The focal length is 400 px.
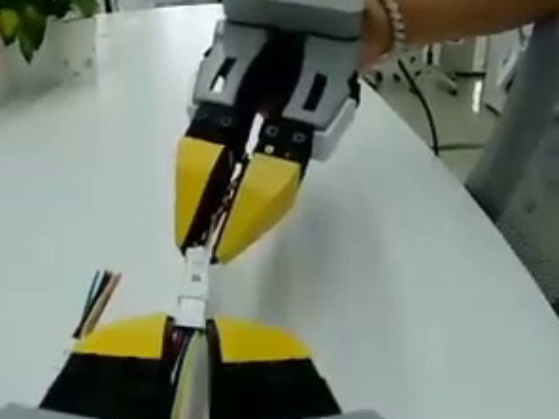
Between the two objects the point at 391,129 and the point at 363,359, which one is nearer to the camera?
the point at 363,359

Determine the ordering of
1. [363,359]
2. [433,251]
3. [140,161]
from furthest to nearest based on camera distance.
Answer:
1. [140,161]
2. [433,251]
3. [363,359]

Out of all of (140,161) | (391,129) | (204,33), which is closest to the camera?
(140,161)

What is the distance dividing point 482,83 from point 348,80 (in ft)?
11.803

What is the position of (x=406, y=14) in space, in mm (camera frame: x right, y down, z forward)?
(99, -134, 255)

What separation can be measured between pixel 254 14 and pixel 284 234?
0.503 feet

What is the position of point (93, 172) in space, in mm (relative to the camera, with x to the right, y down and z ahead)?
(-175, -31, 348)

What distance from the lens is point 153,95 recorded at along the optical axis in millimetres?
533

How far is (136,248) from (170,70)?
47.5cm

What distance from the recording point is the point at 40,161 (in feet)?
1.184

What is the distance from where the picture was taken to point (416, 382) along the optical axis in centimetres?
18.5

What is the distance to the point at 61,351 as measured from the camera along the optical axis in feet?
0.610

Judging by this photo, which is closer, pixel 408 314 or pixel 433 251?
pixel 408 314

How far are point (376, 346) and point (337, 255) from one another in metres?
0.078

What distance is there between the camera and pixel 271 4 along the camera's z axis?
0.183m

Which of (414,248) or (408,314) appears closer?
(408,314)

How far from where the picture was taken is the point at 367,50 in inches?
9.23

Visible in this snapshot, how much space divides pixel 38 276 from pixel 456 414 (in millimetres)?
261

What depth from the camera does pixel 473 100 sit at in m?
2.884

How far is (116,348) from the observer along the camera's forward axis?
9.0 cm

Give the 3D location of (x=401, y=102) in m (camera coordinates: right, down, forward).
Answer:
(0.920, -0.737, 2.775)

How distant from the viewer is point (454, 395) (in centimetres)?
17.5

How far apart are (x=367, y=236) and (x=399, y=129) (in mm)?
205
